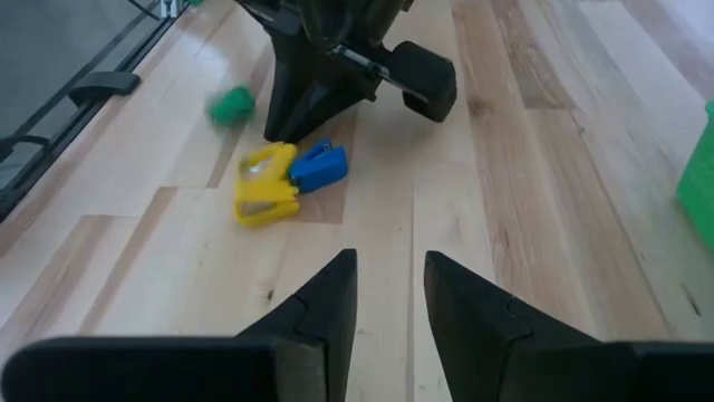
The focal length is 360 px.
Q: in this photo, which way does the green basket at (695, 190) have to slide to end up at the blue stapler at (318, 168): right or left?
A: Left
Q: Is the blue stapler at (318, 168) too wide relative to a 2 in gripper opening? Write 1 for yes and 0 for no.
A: 0
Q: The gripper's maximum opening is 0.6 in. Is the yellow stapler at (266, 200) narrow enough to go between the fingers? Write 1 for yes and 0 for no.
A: 0
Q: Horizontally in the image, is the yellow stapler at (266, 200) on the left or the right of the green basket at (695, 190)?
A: Left
